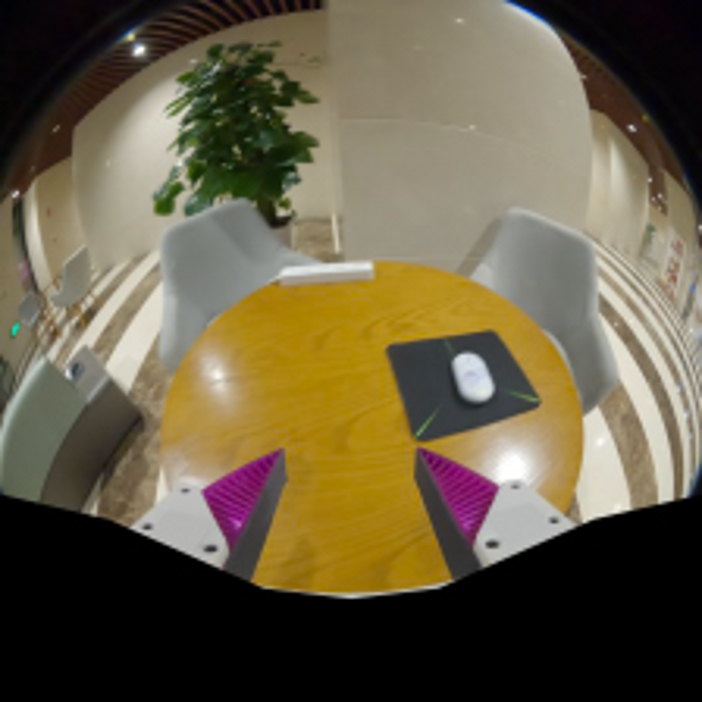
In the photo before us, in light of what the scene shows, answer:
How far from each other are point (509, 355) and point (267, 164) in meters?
1.498

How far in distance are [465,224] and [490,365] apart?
850 mm

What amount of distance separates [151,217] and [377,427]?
14.370ft

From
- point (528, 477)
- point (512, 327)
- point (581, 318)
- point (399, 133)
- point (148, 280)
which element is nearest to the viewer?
point (528, 477)

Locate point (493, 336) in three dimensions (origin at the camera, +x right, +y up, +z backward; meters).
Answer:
(0.293, 0.027, -0.513)

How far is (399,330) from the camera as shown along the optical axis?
54.0cm

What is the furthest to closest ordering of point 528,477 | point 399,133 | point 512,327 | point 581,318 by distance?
point 581,318
point 399,133
point 512,327
point 528,477

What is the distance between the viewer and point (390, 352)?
0.497 meters

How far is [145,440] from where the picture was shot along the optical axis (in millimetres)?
1147

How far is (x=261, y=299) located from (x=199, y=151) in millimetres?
1125

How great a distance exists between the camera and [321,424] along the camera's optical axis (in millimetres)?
403

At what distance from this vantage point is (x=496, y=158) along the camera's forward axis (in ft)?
2.659

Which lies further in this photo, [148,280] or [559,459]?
[148,280]

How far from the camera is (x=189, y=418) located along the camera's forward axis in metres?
0.411

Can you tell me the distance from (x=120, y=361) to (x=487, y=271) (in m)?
2.474

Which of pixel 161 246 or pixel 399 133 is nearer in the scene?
pixel 399 133

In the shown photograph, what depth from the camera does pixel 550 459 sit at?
321mm

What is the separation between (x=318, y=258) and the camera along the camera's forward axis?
245.6 cm

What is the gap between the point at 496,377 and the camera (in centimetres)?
44.0

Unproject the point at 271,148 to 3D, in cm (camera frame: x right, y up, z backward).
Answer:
(-43.6, 109.2, -114.0)

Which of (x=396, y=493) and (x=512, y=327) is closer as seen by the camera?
(x=396, y=493)

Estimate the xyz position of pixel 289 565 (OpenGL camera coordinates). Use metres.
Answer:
(-0.077, -0.269, -0.254)

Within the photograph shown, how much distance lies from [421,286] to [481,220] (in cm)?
68.8
